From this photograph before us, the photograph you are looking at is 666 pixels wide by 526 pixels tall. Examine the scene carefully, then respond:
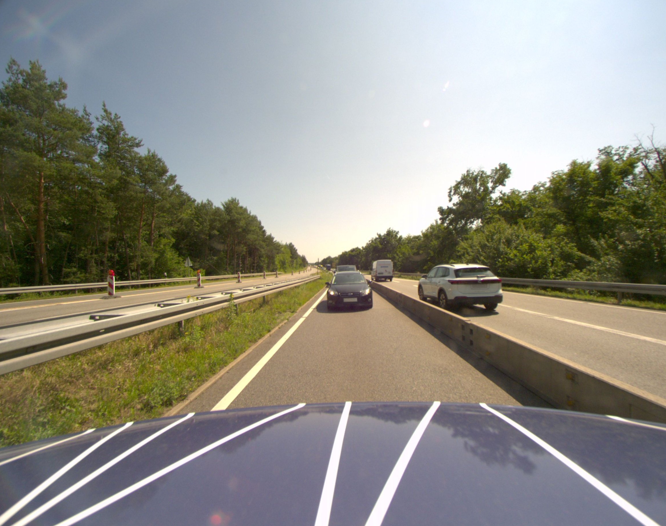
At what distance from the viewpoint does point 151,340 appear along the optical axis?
4.28m

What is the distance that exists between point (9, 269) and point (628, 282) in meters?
36.6

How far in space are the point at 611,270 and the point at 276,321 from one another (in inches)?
579

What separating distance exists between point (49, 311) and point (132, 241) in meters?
29.0

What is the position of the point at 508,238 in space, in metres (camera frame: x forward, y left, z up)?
(21.08, -14.75, 2.01)

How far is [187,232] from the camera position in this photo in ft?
142

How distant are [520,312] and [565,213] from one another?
28.0 m

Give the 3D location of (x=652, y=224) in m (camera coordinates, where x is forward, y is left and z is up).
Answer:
(10.49, -13.80, 1.65)

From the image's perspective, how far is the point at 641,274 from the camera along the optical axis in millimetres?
10735

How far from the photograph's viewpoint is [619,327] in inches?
245

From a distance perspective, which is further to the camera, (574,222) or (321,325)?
(574,222)

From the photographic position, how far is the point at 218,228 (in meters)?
47.5

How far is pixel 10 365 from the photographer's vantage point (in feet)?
8.04

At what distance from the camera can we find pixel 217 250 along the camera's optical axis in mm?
51092

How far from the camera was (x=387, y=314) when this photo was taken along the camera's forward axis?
941 cm

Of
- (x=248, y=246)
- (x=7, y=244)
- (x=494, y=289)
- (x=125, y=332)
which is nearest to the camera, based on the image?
(x=125, y=332)

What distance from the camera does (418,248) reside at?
65.0 meters

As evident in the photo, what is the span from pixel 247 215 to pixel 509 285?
51588 mm

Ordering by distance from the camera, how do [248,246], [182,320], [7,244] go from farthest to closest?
1. [248,246]
2. [7,244]
3. [182,320]

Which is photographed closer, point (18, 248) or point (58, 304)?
point (58, 304)

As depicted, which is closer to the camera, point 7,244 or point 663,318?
point 663,318

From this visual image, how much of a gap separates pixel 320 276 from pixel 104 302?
20850 mm

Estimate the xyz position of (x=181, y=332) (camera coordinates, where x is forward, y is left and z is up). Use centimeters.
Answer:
(505, 282, -131)
